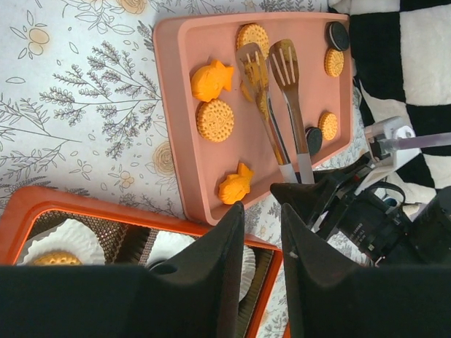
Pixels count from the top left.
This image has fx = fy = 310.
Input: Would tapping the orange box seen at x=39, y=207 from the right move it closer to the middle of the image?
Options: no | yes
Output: no
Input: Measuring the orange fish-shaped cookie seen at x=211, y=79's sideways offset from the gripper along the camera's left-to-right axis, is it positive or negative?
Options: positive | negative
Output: negative
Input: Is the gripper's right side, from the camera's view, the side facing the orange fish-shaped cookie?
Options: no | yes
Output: no
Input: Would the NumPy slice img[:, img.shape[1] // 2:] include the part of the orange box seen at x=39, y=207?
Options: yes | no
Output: no
